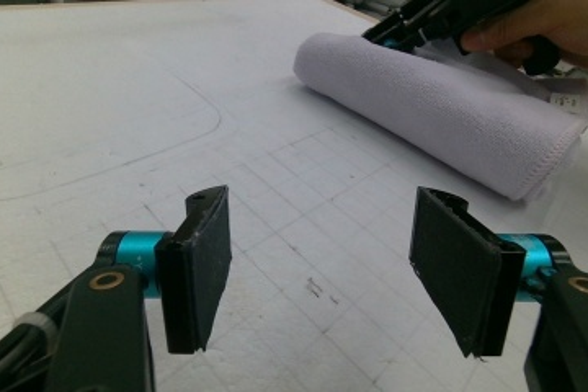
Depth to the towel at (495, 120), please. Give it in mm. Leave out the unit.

201

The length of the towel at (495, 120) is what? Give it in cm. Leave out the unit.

18.6

